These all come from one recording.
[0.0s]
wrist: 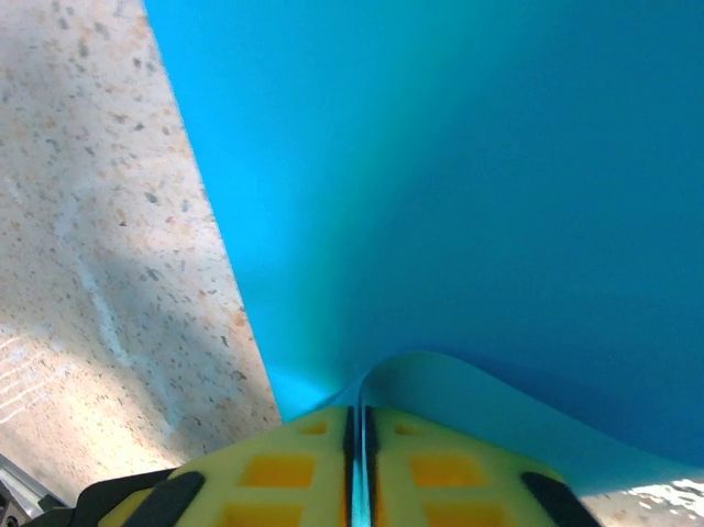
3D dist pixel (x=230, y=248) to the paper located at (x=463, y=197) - 5.7 cm
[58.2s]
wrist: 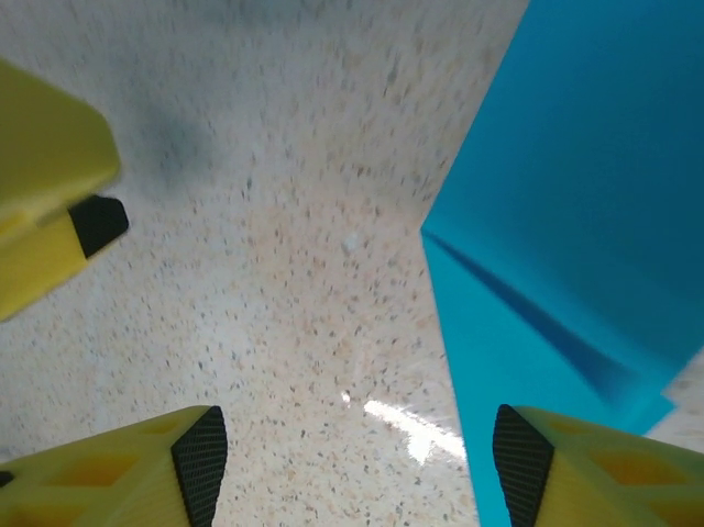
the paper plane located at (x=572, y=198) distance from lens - 14.4 cm
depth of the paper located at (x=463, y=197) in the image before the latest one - 6.5 cm
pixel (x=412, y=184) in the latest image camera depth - 17.2 cm
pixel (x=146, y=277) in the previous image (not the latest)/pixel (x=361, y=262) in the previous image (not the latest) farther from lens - Pixel (x=146, y=277) in the previous image (not the latest)
